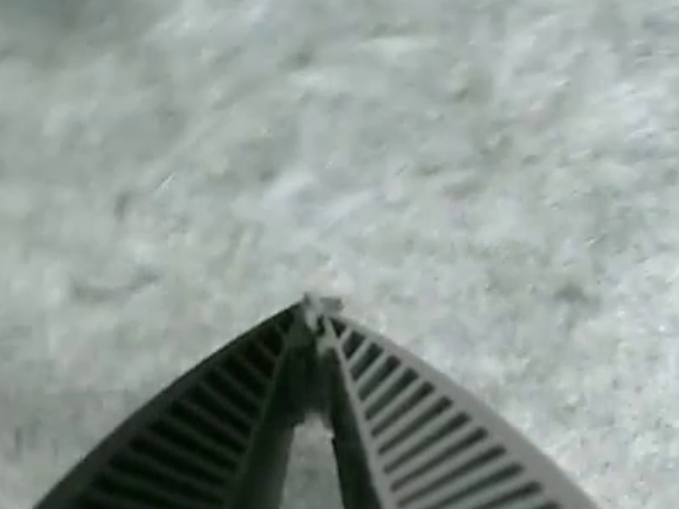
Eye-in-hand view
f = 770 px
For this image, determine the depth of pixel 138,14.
around 6.8 inches
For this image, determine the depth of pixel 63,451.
around 9.6 inches
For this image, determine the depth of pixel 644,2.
around 6.5 inches
